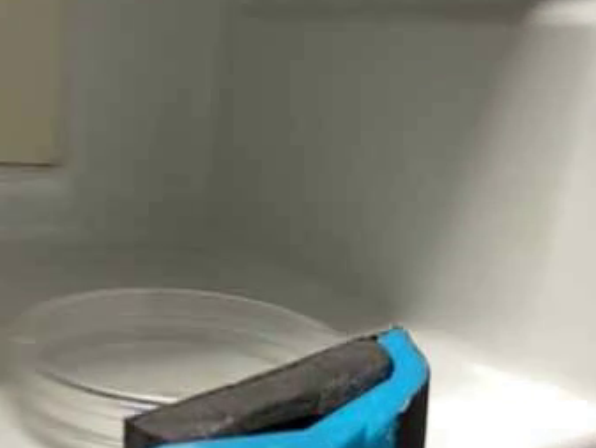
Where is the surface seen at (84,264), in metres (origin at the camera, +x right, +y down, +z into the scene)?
(-0.097, 0.019, 0.362)

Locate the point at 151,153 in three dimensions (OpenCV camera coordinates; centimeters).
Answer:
(-7.6, -3.6, 41.1)

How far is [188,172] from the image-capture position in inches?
16.75

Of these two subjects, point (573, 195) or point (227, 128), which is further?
point (227, 128)

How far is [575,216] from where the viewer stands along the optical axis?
250 mm

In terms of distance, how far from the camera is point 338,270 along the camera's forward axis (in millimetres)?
348

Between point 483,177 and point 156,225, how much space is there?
0.200 metres

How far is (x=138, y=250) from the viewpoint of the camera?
0.396 m

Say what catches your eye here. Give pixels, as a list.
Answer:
- clear petri dish (154,355)

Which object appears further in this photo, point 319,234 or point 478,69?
point 319,234

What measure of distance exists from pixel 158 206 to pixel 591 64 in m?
0.243

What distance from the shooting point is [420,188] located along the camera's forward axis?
0.305 meters

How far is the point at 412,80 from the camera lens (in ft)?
1.007

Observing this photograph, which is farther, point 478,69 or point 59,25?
point 59,25

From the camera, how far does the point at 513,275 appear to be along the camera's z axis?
0.886ft

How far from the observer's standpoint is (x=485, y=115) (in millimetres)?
278

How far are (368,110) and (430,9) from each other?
49 mm

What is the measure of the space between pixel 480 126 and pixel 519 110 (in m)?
0.017
